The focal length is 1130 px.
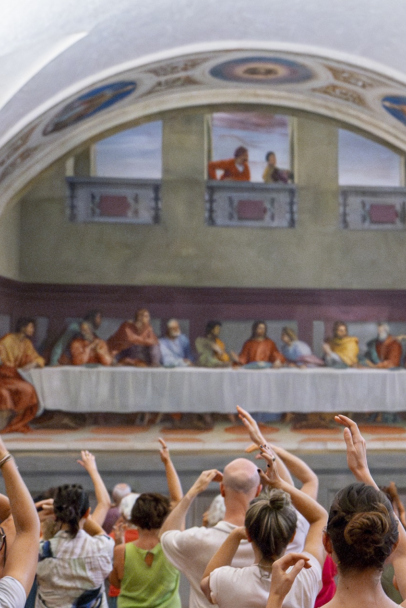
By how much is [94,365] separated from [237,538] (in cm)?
1121

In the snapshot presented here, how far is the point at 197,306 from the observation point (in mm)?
15654

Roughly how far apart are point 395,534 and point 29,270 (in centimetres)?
1292

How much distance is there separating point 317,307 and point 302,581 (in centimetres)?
1207

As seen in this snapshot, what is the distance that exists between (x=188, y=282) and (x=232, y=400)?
5.72 ft

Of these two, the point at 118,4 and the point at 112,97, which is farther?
the point at 112,97

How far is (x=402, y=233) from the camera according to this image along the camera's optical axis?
16125 mm

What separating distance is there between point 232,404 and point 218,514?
7.34 meters

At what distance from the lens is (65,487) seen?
552 cm

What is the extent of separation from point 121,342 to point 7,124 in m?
3.56

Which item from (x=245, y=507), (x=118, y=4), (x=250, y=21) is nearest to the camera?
(x=245, y=507)

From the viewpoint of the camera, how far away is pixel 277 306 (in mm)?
15801

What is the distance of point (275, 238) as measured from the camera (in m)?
15.9

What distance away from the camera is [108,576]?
6.06 meters

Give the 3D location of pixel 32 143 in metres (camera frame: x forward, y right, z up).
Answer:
(14.70, -2.19, 2.08)

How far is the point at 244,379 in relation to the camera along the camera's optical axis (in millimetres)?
15427

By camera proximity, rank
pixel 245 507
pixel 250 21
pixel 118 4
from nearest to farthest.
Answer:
pixel 245 507, pixel 118 4, pixel 250 21

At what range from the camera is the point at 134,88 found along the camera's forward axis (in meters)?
15.0

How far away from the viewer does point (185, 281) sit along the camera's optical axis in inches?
617

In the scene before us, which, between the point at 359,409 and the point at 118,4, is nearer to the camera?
the point at 118,4

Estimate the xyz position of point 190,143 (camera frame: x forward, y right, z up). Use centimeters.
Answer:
(1592, -17, 226)

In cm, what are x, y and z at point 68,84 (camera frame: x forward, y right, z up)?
(1359, -160, 263)

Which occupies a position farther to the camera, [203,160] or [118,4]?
[203,160]
